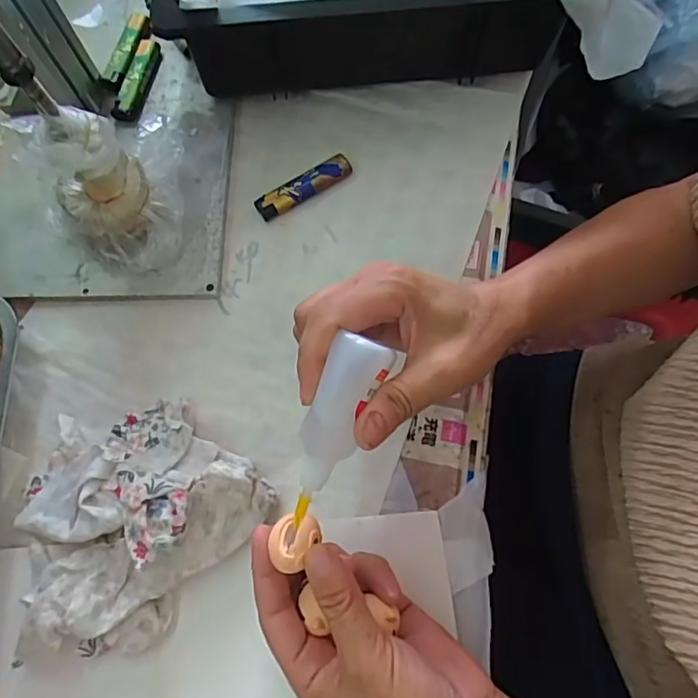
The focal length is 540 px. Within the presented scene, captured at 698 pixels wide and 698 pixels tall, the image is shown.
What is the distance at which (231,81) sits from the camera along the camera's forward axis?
0.42 metres

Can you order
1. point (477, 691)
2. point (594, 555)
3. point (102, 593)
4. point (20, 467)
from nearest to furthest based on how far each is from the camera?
point (477, 691), point (102, 593), point (20, 467), point (594, 555)

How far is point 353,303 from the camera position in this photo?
0.26 m

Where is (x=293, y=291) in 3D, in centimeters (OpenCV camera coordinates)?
(-4.3, -4.4, 40.0)

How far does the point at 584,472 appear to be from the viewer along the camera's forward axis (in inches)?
17.25

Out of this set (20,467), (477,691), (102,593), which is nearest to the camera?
(477,691)

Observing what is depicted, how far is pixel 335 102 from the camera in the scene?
442 millimetres

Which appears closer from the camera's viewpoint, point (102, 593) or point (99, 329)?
point (102, 593)

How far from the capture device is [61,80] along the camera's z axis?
373mm

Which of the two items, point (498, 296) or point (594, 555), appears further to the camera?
point (594, 555)

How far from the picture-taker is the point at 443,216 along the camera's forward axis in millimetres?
412

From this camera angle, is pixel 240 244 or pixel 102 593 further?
pixel 240 244

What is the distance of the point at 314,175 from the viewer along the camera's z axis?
16.12 inches

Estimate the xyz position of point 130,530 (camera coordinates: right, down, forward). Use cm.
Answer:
(-13.1, 10.6, 31.7)

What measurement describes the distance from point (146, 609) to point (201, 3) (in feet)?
1.26

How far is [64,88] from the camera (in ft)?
1.24

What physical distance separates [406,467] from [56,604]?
0.743 ft

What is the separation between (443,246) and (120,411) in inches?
10.31

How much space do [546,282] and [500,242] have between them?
0.09 m

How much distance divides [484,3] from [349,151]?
13.7 centimetres

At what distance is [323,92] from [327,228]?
0.13 metres

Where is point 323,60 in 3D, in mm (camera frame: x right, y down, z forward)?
(-21, -223, 401)

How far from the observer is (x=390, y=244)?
40.8cm
